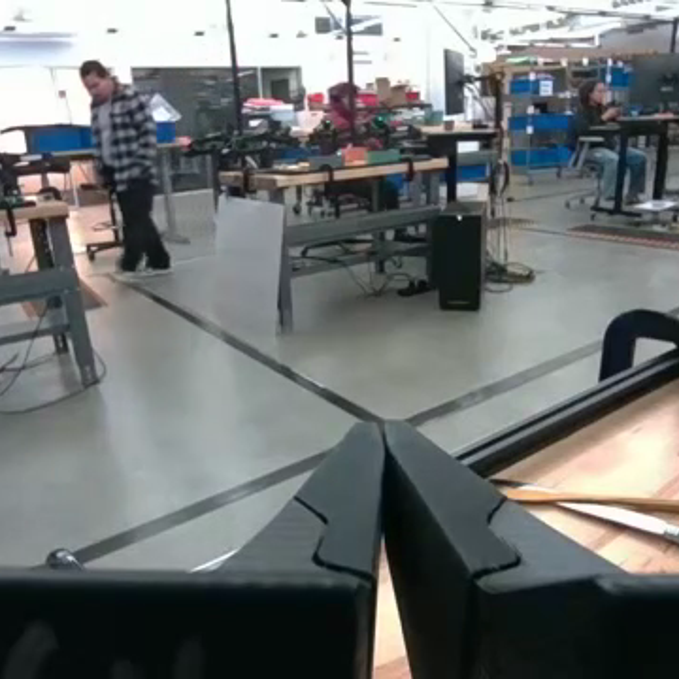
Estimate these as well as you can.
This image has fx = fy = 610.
The silver blade located at column 617, row 515 gets reached by a sideways scan starting at the image centre if the scan goes which way, right or left?
Right.
Would swinging the camera right bring the silver blade located at column 617, row 515 closer to the middle of the image?
Yes.
